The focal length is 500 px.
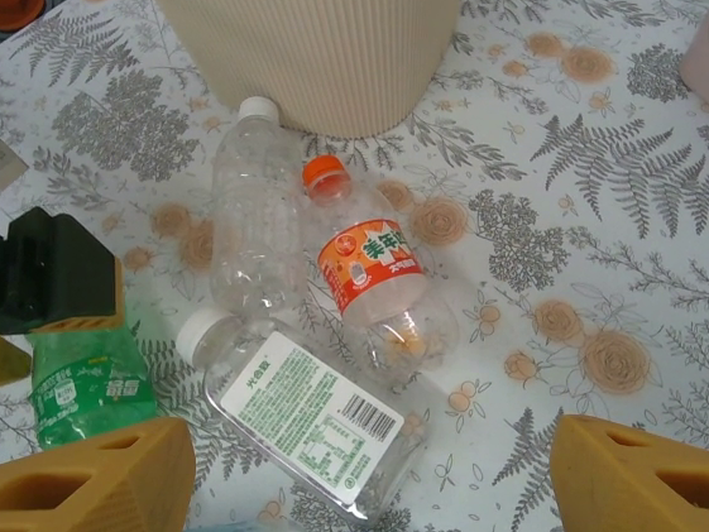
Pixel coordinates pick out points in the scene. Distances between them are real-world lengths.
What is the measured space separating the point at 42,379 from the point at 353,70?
27.0 cm

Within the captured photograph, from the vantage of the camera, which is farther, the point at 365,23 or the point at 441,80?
the point at 441,80

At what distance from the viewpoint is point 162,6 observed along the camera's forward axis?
0.347 metres

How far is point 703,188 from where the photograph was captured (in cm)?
34.3

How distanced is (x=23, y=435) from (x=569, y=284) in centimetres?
37.6

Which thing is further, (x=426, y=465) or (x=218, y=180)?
(x=218, y=180)

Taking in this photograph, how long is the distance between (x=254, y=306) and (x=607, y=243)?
240 mm

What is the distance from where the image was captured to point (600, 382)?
0.298 m

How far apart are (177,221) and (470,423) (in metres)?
0.263

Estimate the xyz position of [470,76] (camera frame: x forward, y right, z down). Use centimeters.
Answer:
(41.8, 9.9, -16.1)

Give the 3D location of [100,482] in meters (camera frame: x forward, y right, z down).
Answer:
(0.069, -0.035, 0.030)

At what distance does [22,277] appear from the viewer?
9.03 inches

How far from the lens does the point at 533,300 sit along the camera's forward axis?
326 millimetres

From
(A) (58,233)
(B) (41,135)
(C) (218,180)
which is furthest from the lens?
(B) (41,135)

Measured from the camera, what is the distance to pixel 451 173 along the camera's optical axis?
37.8 cm

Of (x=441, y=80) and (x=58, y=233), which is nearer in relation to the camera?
(x=58, y=233)

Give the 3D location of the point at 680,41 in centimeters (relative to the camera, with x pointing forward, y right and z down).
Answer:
(40.3, 27.3, -18.8)

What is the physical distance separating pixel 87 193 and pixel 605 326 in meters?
0.409

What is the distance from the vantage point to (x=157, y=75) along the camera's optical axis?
18.51 inches

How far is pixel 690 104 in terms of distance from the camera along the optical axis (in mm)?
375

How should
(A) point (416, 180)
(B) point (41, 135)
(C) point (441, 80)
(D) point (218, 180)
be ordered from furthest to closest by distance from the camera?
(B) point (41, 135) > (C) point (441, 80) > (A) point (416, 180) > (D) point (218, 180)

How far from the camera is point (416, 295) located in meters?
0.288

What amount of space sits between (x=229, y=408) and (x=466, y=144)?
0.259 meters
